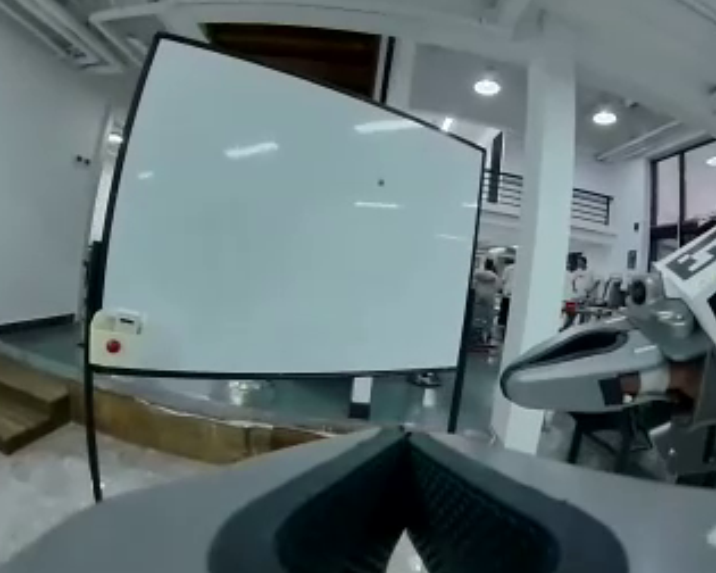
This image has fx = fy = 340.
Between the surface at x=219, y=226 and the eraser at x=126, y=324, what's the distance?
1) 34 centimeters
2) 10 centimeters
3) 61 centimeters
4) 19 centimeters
1) 34 centimeters
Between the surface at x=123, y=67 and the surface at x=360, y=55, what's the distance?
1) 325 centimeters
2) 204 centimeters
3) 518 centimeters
2) 204 centimeters
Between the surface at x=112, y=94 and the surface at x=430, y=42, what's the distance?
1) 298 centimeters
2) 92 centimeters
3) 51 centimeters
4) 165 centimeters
1) 298 centimeters
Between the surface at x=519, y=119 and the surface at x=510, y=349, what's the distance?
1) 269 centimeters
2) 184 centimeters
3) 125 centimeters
1) 269 centimeters
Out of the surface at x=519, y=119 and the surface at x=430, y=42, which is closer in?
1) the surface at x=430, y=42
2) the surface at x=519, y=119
1) the surface at x=430, y=42
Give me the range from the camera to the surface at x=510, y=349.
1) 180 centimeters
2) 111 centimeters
1) 180 centimeters
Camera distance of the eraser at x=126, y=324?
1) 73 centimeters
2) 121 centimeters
1) 73 centimeters
